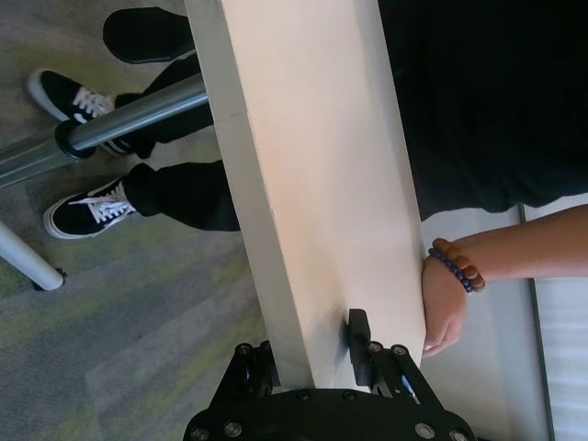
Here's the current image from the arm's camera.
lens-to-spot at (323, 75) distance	20 cm
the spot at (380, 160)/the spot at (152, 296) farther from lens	The spot at (152, 296)
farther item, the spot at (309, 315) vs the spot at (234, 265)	The spot at (234, 265)
